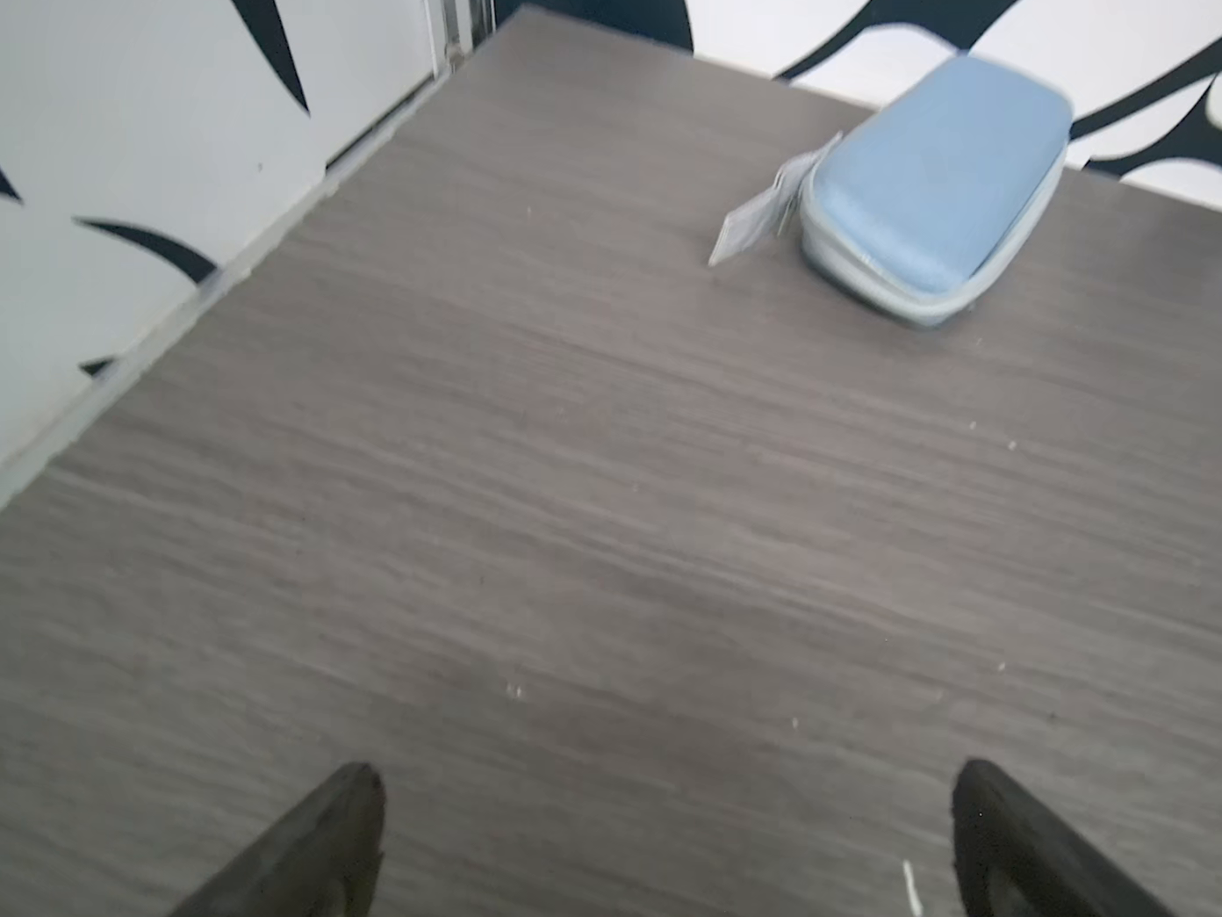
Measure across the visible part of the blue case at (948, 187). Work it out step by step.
True span ≈ 8.3 cm
Edges: (860, 125), (1023, 240)
Apparent span = √((1023 − 860)² + (240 − 125)²) = 199 px
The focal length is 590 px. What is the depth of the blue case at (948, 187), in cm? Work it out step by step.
Distance from the camera = focal length × true span ÷ apparent span = 590 × 8.3 ÷ 199 = 24.6 cm
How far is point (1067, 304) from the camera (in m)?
0.28
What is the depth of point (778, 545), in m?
0.18
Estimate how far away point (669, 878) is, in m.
0.13
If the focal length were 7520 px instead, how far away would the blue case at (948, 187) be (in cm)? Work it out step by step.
Distance from the camera = focal length × true span ÷ apparent span = 7520 × 8.3 ÷ 199 = 313.6 cm
